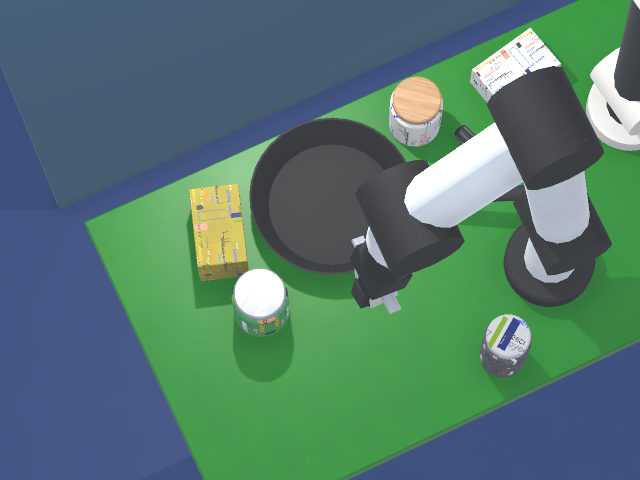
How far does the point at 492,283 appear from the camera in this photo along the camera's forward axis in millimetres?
2999

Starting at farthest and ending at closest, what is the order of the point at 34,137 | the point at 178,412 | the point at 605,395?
1. the point at 605,395
2. the point at 34,137
3. the point at 178,412

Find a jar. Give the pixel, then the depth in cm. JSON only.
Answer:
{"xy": [505, 345], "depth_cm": 285.3}

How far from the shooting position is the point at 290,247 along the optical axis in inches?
118.61

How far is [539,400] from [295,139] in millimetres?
1043

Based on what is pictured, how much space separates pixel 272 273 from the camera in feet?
9.52

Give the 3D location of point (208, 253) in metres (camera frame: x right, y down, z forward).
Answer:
(-0.159, 0.019, 2.938)

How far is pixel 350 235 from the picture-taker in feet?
9.90

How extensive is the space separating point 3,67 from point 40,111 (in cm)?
23.4

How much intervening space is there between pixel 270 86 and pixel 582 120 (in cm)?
161.1

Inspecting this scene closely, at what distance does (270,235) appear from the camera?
299.7 centimetres

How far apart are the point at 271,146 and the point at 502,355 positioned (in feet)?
1.54

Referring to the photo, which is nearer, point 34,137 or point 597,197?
point 597,197

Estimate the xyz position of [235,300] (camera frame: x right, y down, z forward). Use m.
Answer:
(-0.118, 0.085, 2.891)

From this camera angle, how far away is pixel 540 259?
280.2 cm

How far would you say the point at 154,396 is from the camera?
3872mm

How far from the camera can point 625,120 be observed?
2955 mm

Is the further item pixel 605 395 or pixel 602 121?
pixel 605 395
